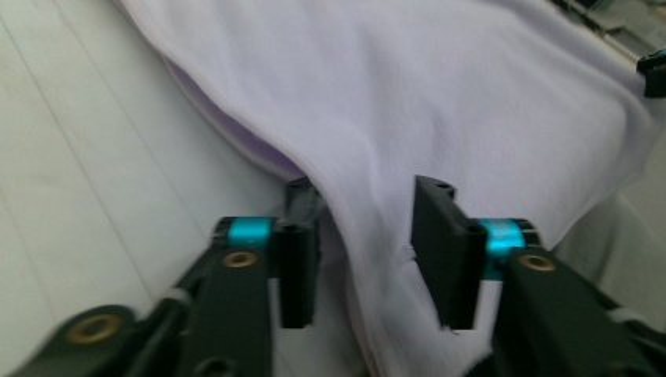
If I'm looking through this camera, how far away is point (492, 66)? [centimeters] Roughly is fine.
23 cm
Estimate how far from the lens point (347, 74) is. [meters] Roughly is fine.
0.17 m
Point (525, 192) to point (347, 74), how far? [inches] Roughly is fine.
4 in
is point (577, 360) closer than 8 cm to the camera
yes
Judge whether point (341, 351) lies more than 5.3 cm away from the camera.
yes
